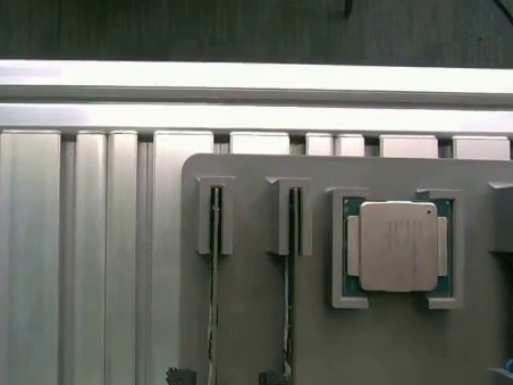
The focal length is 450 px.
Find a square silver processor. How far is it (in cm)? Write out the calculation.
Pixel: (400, 258)
Edges: (348, 246), (438, 246)
Size in pixels = 438 - 348 = 90 px
Real size ≈ 4.3 cm
Depth = focal length * real size / size in pixels = 450 * 4.3 / 90 = 21.5 cm
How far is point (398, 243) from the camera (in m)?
0.21
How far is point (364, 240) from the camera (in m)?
0.21
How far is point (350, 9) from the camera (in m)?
1.10
